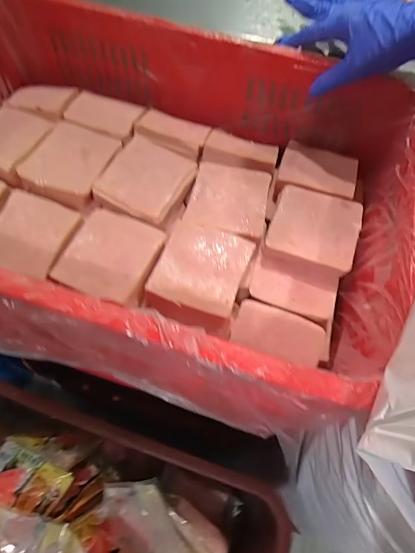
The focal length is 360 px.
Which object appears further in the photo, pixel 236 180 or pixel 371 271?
pixel 236 180

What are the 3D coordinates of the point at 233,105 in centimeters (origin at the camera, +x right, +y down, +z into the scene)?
(3.5, -22.7, 47.6)

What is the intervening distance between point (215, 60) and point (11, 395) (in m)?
0.481

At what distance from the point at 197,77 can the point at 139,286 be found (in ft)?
0.922

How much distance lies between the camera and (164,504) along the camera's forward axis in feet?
1.656

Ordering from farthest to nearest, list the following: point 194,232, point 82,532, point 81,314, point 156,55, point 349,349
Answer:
1. point 82,532
2. point 156,55
3. point 194,232
4. point 349,349
5. point 81,314

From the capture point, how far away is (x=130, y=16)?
16.71 inches

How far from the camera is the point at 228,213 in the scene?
0.398 meters

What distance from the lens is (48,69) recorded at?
0.493m

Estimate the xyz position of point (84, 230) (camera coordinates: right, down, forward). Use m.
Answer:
(-0.131, -0.050, 0.384)

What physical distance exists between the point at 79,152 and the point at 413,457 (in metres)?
0.427

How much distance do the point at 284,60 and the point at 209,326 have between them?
0.311 m

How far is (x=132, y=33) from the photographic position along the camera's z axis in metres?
0.432

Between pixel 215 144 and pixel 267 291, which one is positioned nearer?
pixel 267 291

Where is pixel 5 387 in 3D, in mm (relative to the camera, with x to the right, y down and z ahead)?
(-254, 139, 453)

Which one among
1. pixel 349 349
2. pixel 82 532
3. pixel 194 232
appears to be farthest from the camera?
pixel 82 532

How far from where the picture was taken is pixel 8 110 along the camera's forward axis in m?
0.465

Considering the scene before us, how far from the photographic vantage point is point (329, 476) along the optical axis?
37.4 cm

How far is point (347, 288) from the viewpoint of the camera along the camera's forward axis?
0.396 meters

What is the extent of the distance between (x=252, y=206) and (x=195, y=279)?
0.363 ft

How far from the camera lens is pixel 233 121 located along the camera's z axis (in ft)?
1.627

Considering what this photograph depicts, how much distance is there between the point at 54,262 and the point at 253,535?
0.467m

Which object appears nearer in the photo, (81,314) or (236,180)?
(81,314)
